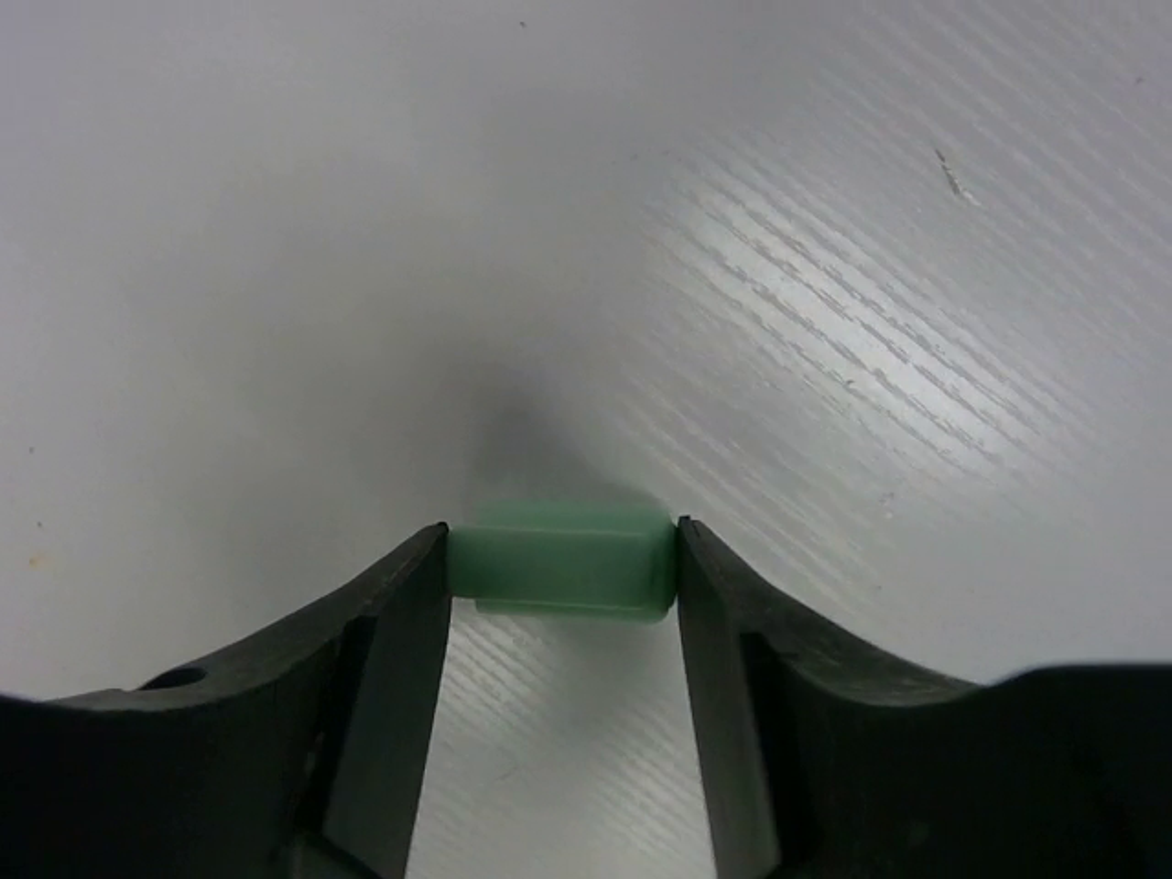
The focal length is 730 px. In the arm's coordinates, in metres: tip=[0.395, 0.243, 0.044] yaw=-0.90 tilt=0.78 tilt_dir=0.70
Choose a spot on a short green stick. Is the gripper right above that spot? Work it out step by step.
Short green stick: pixel (564, 564)
Spot straight below the gripper: (564, 538)
Gap right in the picture ~ 0.002 m
Gap up in the picture ~ -0.001 m
Picture right, in the arm's axes = (cos(yaw), sin(yaw)) = (cos(-0.90), sin(-0.90)) = (0.622, -0.783)
Picture up, in the arm's axes = (-sin(yaw), cos(yaw)) = (0.783, 0.622)
Move = gap right * picture right + gap up * picture up = 0.002 * (0.622, -0.783) + (-0.001) * (0.783, 0.622) = (0.000, -0.002) m
Goal = tip + move = (0.395, 0.243) + (0.000, -0.002) = (0.395, 0.241) m
Distance to move = sqrt(0.000**2 + (-0.002)**2) = 0.002 m
Lined up (within 0.02 m)? 0.002 < 0.02, so yes
